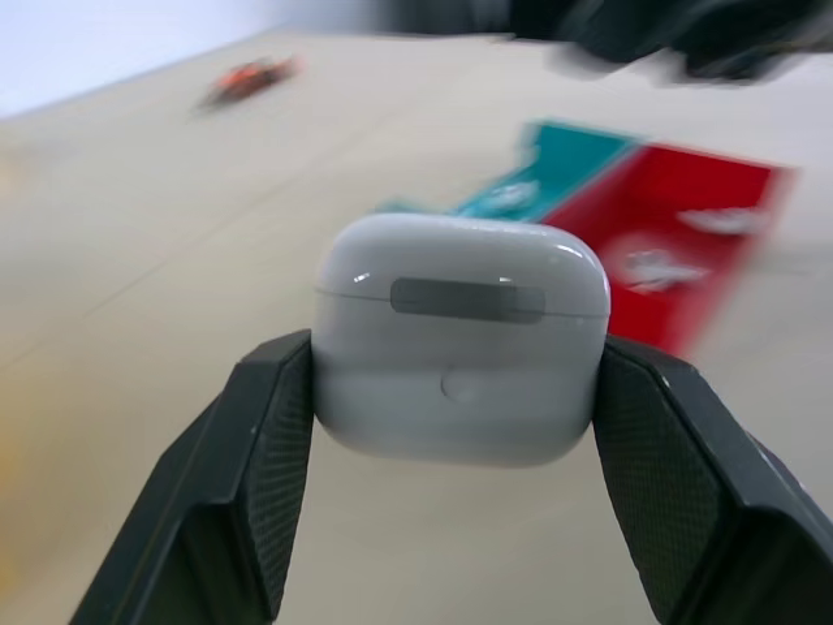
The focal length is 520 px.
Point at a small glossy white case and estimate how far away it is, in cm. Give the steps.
Pixel: (461, 339)
Endpoints: (313, 326), (600, 355)
Apparent size = √((600 - 313)² + (355 - 326)²) = 288 px
True size ≈ 4.9 cm
Depth = focal length × true size / apparent size = 520 × 4.9 / 288 = 8.8 cm
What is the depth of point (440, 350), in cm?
8.7
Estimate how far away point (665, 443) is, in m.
0.068
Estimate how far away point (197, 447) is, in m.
0.063
